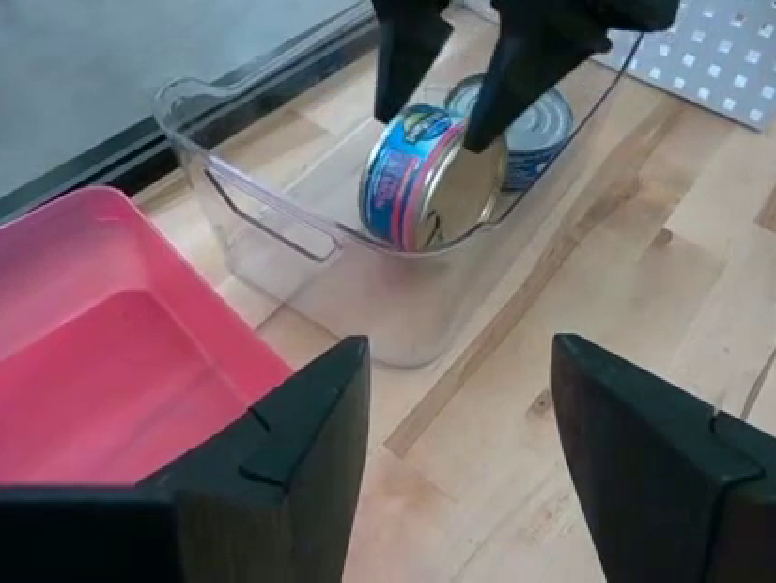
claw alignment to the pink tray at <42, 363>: 19.7 cm left / 10.3 cm down.
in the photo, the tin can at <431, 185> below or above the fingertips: Above.
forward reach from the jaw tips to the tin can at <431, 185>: 17.4 cm.
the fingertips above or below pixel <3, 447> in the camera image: Above.
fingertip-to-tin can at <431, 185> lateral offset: 0.1 cm left.
